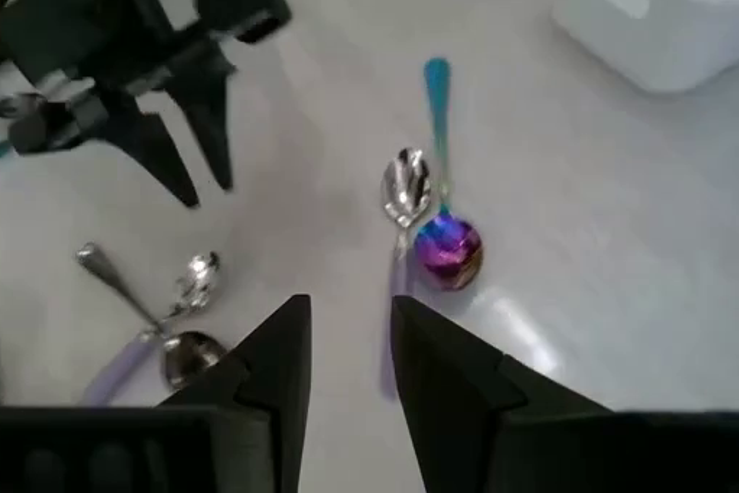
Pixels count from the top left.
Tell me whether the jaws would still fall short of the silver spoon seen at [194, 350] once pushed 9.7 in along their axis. No
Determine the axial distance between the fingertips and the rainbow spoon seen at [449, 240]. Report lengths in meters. Counting only the direction the gripper points, the rainbow spoon seen at [449, 240] is ahead of the jaw tips by 0.166 m.
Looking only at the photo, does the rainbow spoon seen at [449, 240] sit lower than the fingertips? No.
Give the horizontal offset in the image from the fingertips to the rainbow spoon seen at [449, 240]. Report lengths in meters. Seen from the wrist camera, the rainbow spoon seen at [449, 240] is offset from the fingertips by 0.073 m to the right.
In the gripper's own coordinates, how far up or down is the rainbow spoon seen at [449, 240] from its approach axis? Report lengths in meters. The gripper's vertical error to the rainbow spoon seen at [449, 240], expressed in its own frame, is 0.045 m down.
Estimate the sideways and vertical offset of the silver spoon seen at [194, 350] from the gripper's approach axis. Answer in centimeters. Aligning the claw with the silver spoon seen at [194, 350] in the end effector's frame takes 8.7 cm to the left and 12.5 cm down.
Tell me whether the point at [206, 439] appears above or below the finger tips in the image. In the image, the point at [206, 439] is below the finger tips.
